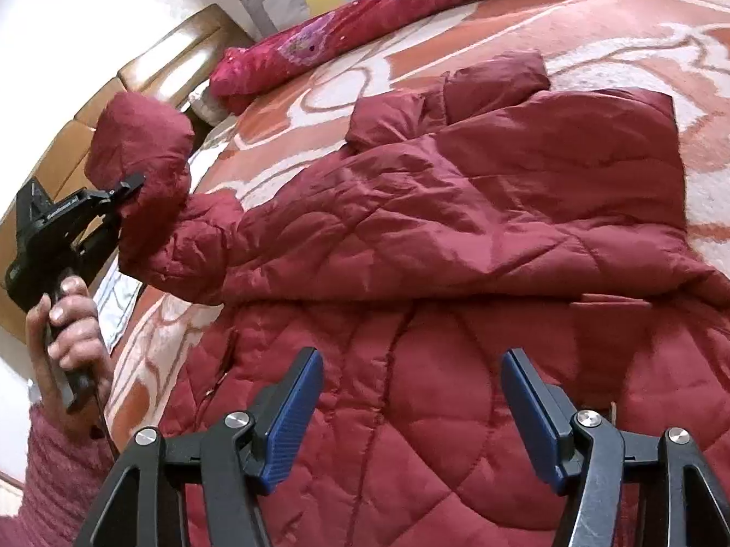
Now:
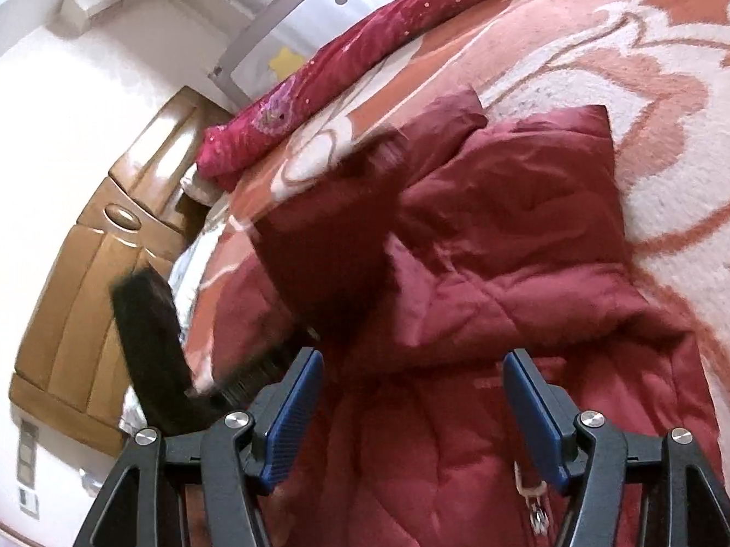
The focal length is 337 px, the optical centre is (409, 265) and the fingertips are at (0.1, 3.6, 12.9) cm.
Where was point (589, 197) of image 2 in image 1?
[662, 166]
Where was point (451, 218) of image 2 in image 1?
[521, 156]
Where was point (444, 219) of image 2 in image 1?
[513, 156]
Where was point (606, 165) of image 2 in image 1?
[678, 145]
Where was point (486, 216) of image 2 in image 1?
[560, 162]
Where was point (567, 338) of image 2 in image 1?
[643, 284]
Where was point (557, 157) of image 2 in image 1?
[639, 123]
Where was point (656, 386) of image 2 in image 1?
[719, 341]
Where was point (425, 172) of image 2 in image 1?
[489, 112]
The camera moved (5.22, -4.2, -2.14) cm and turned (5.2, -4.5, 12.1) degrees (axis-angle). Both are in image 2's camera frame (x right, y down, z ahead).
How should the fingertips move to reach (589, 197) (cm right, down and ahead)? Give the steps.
Match in image 1: (662, 166)
Lens distortion: too large to triangulate
Estimated depth ≈ 17.8 cm
Right of the camera ≈ 10.8 cm
Down from the camera ≈ -4.1 cm
From the fingertips = (right, down, depth) − fingertips = (10.8, -4.1, 17.8) − (0.1, 3.6, 12.9) = (10.7, -7.7, 4.9) cm
If I closed now, would that point be between the fingertips? no
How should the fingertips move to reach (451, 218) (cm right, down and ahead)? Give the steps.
Match in image 1: (521, 156)
Lens distortion: too large to triangulate
Estimated depth ≈ 24.8 cm
Right of the camera = (x − centre x) × depth / focal length = (451 − 409) × 24.8 / 337 = 3.1 cm
Down from the camera = (y − centre y) × depth / focal length = (218 − 265) × 24.8 / 337 = -3.5 cm
From the fingertips = (right, down, depth) − fingertips = (3.1, -3.5, 24.8) − (0.1, 3.6, 12.9) = (3.0, -7.1, 11.9) cm
If I closed now, would that point be between the fingertips? no
